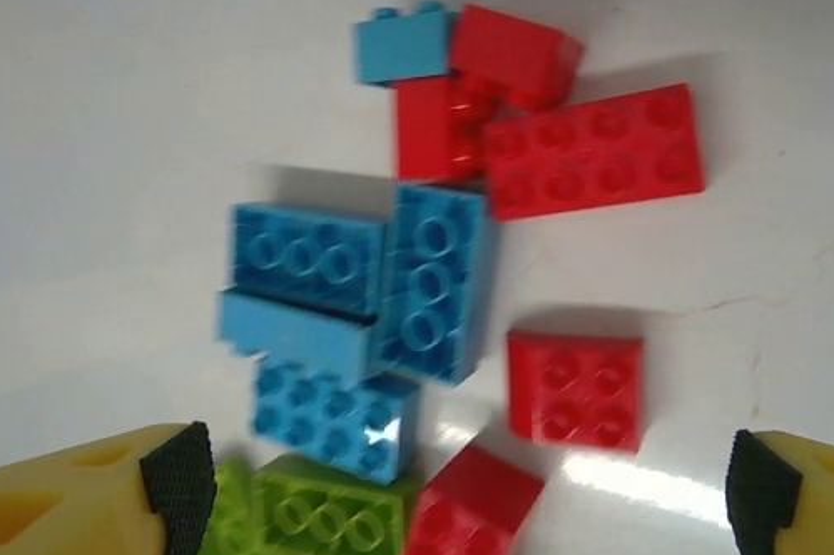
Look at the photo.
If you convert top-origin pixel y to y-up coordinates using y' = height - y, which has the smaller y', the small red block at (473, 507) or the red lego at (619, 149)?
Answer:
The small red block
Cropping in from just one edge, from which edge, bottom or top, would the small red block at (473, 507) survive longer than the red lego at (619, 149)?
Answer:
Top
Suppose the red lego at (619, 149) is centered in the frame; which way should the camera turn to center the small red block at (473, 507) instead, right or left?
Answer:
Left
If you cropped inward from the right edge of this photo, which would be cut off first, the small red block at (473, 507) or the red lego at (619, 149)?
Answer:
The red lego
